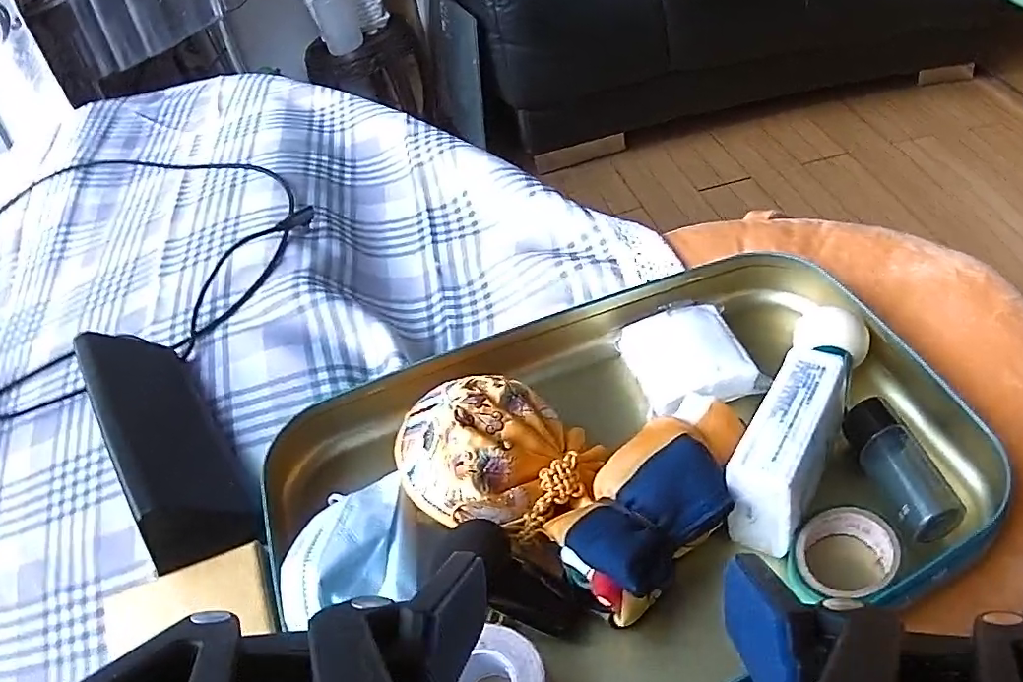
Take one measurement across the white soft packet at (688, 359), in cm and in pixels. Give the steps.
Real span: about 5.5 cm
Edges: (634, 379), (739, 342)
Apparent span = sqrt((739 - 634)^2 + (379 - 342)^2) = 111 px
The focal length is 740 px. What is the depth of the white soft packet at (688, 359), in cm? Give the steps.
Distance from the camera = focal length * real span / apparent span = 740 * 5.5 / 111 = 36.7 cm
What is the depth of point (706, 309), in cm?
37.8
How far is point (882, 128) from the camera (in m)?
1.196
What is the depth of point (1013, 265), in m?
0.956
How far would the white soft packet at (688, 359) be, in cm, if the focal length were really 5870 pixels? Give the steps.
Distance from the camera = focal length * real span / apparent span = 5870 * 5.5 / 111 = 290.9 cm
